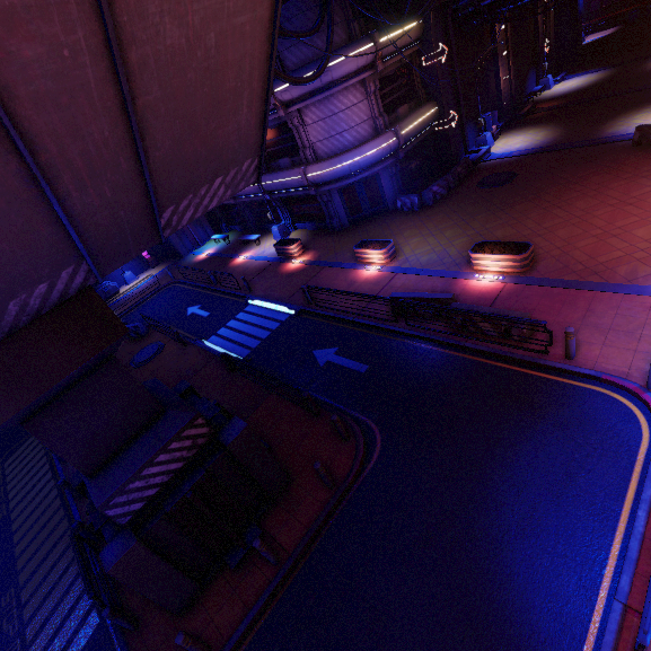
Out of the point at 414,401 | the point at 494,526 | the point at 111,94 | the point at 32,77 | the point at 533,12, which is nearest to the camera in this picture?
the point at 32,77

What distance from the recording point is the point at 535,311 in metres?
12.3

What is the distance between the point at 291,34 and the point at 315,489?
1191 centimetres

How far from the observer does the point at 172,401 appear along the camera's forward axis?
9.17 meters

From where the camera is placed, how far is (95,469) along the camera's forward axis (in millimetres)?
7712

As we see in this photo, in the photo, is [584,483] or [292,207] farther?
[292,207]

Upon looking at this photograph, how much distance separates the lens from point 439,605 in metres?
7.47

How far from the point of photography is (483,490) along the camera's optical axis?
8.82 m

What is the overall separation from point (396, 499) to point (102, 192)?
9.23 m

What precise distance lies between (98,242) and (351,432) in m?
8.42

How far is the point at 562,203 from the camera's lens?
55.4 ft

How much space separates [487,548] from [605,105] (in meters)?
29.7

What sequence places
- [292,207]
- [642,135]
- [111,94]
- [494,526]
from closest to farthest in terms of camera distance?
[111,94] → [494,526] → [642,135] → [292,207]

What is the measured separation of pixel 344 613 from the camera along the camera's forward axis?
312 inches

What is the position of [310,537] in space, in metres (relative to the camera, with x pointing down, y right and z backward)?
(5.33, -0.38, -9.24)

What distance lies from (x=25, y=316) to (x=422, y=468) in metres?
9.40

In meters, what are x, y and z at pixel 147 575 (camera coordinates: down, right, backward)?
(5.51, -3.94, -8.01)

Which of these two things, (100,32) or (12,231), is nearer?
(100,32)

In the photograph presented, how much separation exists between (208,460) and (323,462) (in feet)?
11.3

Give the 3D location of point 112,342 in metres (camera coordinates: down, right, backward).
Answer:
(0.33, -4.26, -7.10)

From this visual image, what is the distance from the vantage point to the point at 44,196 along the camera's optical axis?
15.6 feet

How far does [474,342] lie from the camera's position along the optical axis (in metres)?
12.3

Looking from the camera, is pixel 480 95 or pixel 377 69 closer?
pixel 377 69
